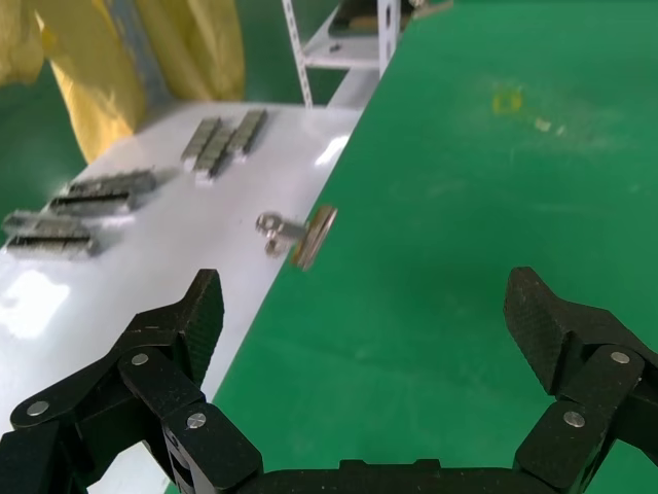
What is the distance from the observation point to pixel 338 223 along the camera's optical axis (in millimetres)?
400

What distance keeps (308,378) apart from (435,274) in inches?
4.99

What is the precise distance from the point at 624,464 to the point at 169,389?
0.260 meters

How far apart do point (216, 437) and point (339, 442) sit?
205mm

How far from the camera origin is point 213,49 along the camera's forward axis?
74.9 cm

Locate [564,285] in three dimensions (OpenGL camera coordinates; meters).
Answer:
(0.175, -0.029, -0.329)

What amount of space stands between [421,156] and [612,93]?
0.769 feet

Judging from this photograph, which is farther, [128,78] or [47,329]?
[128,78]

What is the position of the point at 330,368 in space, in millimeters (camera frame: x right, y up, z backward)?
(1, -83, -303)

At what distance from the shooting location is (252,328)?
33.4cm

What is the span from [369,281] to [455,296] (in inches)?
2.61

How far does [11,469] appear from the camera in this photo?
78mm

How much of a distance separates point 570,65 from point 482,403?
0.456 m

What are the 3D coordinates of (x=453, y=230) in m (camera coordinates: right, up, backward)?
(0.106, 0.014, -0.380)

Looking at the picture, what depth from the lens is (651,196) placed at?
0.383 m

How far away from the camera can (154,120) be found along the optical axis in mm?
785

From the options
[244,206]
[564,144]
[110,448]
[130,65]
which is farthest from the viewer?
[130,65]

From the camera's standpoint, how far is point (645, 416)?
0.098m

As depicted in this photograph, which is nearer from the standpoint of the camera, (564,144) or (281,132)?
(564,144)

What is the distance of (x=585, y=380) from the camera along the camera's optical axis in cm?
9.6

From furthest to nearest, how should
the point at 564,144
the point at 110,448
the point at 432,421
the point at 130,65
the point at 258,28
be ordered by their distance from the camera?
the point at 258,28, the point at 130,65, the point at 564,144, the point at 432,421, the point at 110,448

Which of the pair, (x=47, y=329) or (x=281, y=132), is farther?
(x=281, y=132)

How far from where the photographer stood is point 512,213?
0.386 metres
